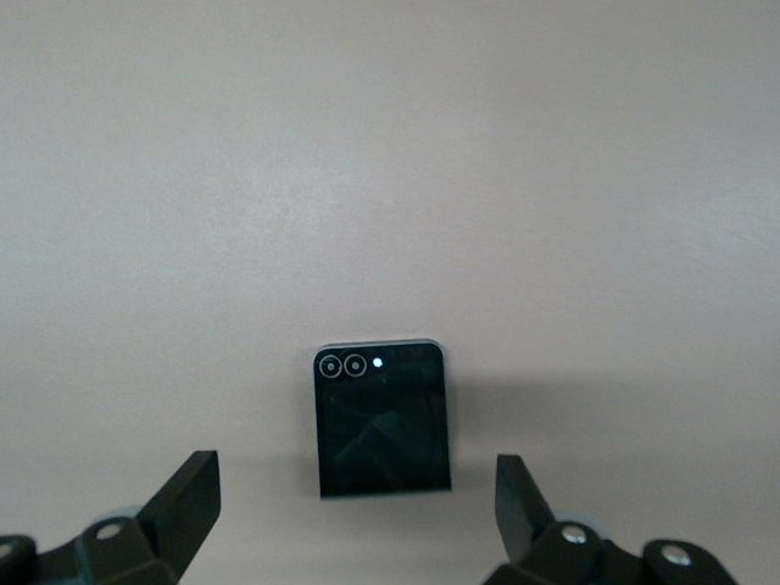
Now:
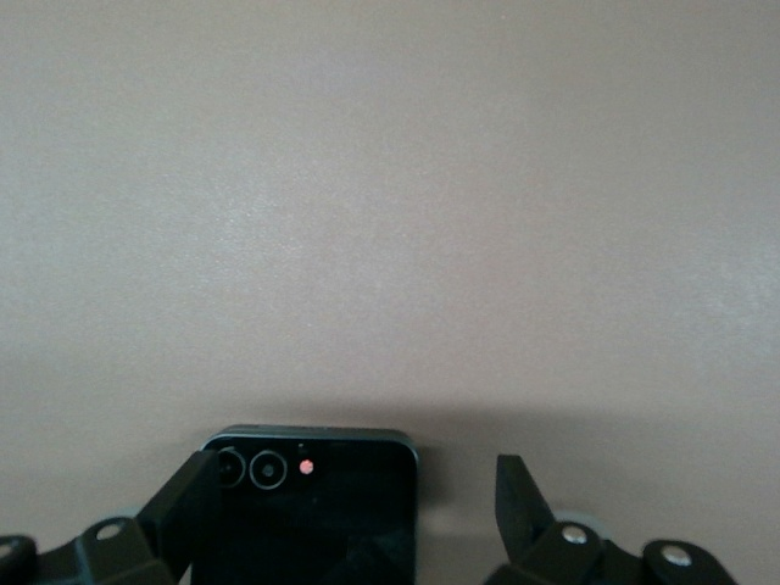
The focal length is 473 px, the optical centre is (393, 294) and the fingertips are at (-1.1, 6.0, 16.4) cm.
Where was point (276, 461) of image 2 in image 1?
[359, 360]
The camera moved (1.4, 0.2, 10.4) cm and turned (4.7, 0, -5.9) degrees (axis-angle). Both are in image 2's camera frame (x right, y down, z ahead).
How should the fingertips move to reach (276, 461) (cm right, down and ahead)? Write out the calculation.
Match in image 1: (359, 360)
Lens distortion: small
With the camera's turn undone = (359, 360) rotated by (-4.7, 0, 5.9) degrees = (350, 396)
Disparity in x = 350 - 276 = 74 px
Pixels from centre = 350 - 393 = -43 px
Depth = (focal length * move right - pixels from centre * move ahead) / disparity = (473 * 1.4 - (-43) * 10.4) / 74 = (662.2 - (-447.2)) / 74 = 1109.4 / 74 = 15.0 cm
Right of the camera = (x - centre x) * depth / focal length = (276 - 393) * 15.0 / 473 = -3.7 cm
Down from the camera = (y - centre y) * depth / focal length = (461 - 294) * 15.0 / 473 = 5.3 cm
From the fingertips = (right, down, depth) - fingertips = (-3.7, 5.3, 15.0) - (-1.1, 6.0, 16.4) = (-2.6, -0.7, -1.4) cm
Between the fingers? maybe
